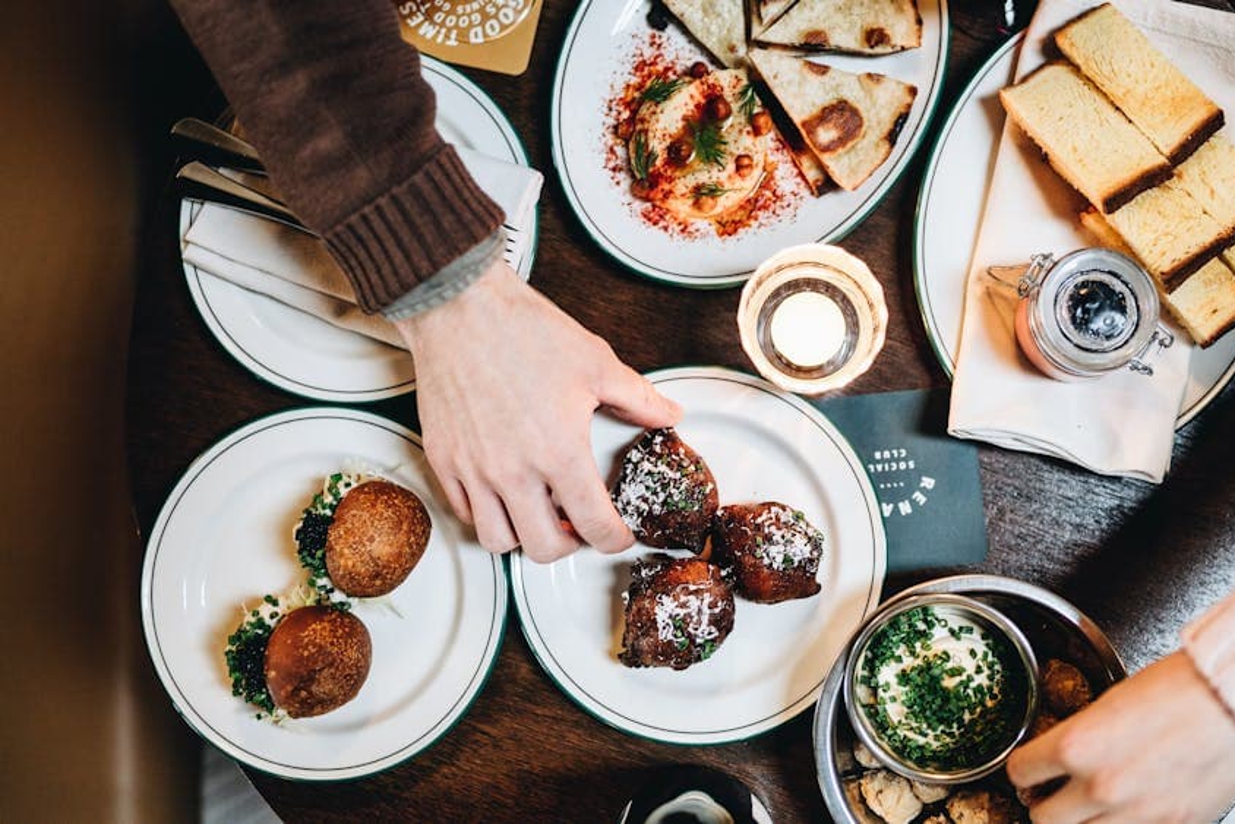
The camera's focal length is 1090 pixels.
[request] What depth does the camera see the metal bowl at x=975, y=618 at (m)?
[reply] The camera is 0.568 m from the metal bowl at x=975, y=618.
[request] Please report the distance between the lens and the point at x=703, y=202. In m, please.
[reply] About 0.625 m.
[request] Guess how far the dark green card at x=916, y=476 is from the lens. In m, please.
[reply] About 0.612 m from the camera.
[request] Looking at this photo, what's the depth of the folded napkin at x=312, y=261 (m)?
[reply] Approximately 0.603 m.
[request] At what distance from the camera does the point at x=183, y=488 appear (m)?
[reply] Depth: 0.602 m.
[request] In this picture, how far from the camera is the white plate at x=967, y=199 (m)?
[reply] The camera is 0.612 m from the white plate at x=967, y=199.
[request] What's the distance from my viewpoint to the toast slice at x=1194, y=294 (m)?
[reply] Maybe 0.591 m.
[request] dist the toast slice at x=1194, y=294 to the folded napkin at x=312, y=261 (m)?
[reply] About 0.485 m.
